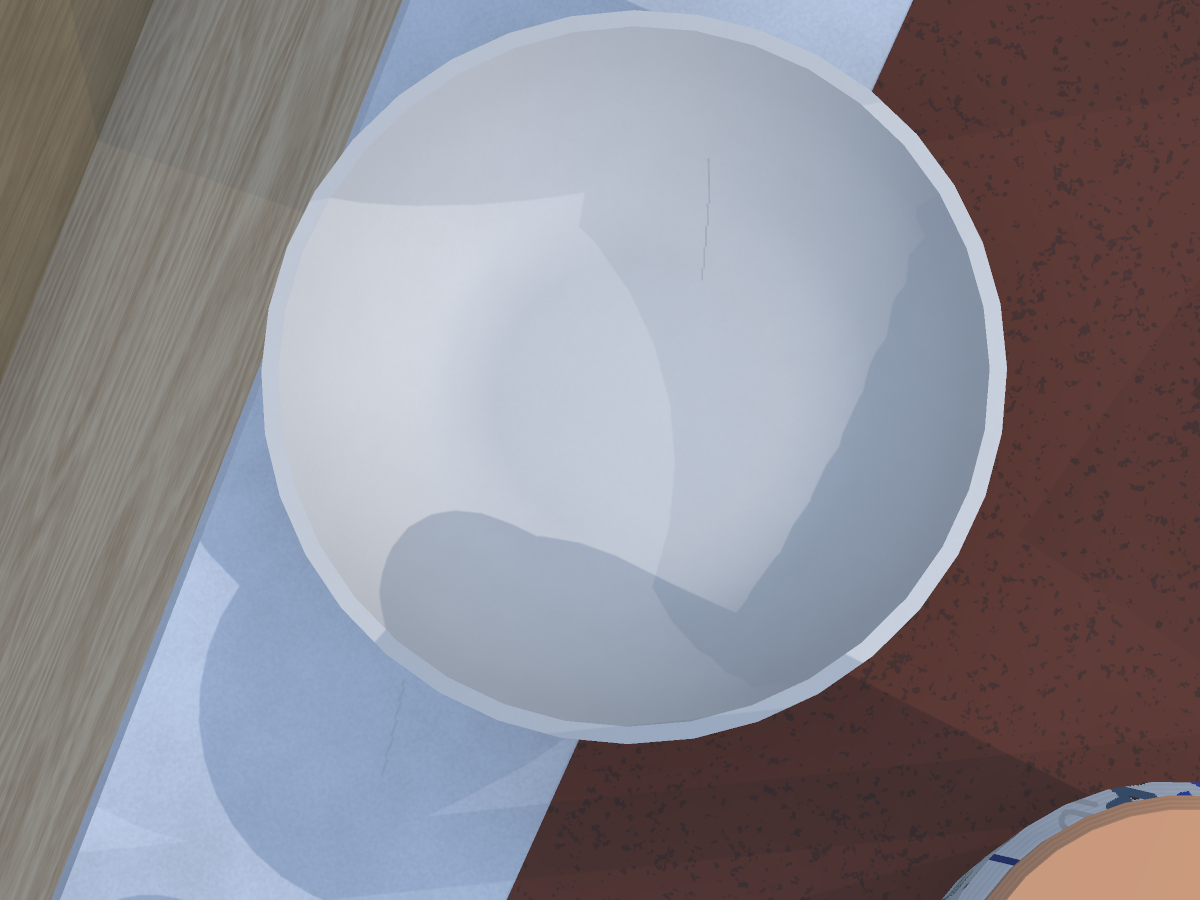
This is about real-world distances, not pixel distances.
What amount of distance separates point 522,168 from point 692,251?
0.115ft

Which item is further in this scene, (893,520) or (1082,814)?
(893,520)

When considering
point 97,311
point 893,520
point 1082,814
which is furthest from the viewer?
point 97,311

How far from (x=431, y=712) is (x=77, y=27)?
854 millimetres

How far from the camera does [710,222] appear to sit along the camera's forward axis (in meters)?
0.573

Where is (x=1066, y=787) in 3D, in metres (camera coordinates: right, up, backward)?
(0.084, -0.061, -0.555)

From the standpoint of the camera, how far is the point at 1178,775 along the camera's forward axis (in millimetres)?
554

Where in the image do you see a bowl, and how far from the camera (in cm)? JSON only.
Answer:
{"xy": [634, 377], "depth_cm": 56.9}

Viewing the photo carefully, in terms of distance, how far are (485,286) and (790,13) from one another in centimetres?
7.8

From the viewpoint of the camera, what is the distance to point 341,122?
4.707ft

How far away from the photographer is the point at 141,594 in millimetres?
1405

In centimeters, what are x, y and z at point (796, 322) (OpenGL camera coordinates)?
(3.6, 2.4, -56.9)

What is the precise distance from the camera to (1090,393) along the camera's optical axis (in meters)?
0.567

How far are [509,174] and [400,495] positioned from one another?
0.207 feet

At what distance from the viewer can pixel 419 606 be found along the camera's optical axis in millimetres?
548

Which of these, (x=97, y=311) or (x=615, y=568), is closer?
(x=615, y=568)

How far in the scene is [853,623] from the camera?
537mm

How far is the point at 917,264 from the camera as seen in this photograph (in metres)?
0.552
